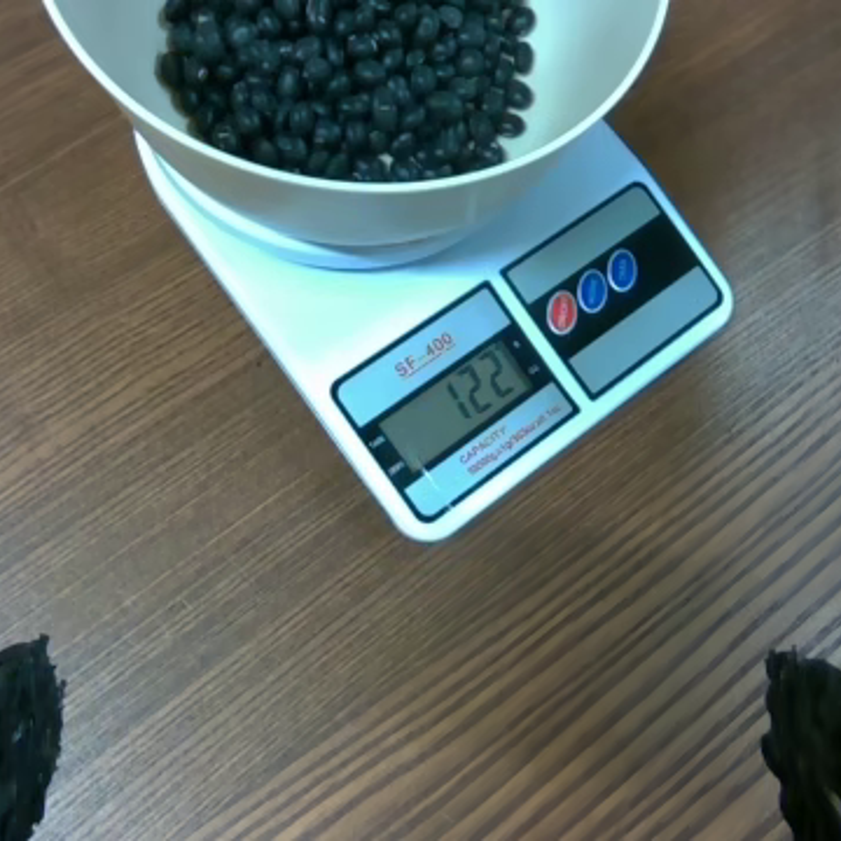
Where is the white bowl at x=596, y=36 relative to my fingertips, in my own frame?

right: 51 millimeters / up: 77 millimeters / forward: 187 millimeters

Operator question: is the scale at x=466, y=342 to the gripper's left in this view?

no

is the display at x=487, y=384 more right than the gripper fingers

yes

How much further along its pointing direction must the tool tip go to reach the level of the display at x=487, y=384?

166 millimeters

Give the along-axis distance from the fingertip plane to the scale.

173 millimeters

